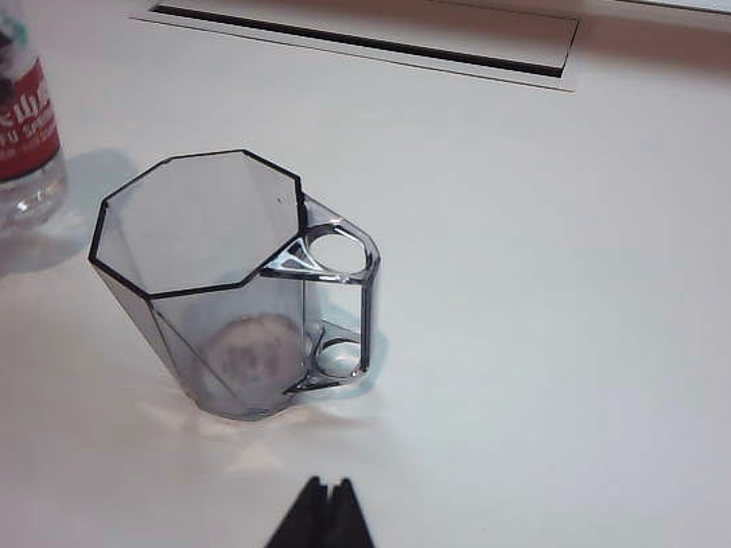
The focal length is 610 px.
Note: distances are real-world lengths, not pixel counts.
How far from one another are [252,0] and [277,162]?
238mm

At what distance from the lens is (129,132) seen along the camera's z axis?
444mm

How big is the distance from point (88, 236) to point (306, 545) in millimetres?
339

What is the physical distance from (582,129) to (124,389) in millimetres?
328

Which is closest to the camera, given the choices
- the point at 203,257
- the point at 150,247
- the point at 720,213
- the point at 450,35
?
the point at 150,247

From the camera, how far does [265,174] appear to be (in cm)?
25.2

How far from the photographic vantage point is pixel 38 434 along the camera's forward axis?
0.292 meters

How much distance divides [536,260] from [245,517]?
0.658 ft

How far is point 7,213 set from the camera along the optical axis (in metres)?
0.322

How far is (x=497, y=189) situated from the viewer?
1.258ft

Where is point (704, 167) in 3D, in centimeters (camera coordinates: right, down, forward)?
(21.7, -6.8, 38.5)

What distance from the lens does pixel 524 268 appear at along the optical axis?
13.36 inches

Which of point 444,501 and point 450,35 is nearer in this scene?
point 444,501

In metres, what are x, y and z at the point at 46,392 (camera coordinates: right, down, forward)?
(-0.155, 0.058, 0.307)

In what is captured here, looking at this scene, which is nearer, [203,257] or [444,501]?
[444,501]

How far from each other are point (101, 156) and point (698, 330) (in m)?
0.385

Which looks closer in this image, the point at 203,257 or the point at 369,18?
the point at 203,257

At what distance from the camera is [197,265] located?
11.12 inches

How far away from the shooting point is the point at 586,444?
27.0 centimetres

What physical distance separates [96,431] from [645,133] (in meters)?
0.377

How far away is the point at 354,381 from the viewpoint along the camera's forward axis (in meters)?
0.297

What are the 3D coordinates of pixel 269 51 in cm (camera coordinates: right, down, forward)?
(-7.8, -18.3, 50.6)

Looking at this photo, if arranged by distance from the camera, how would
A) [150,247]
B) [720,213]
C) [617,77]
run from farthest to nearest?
1. [617,77]
2. [720,213]
3. [150,247]
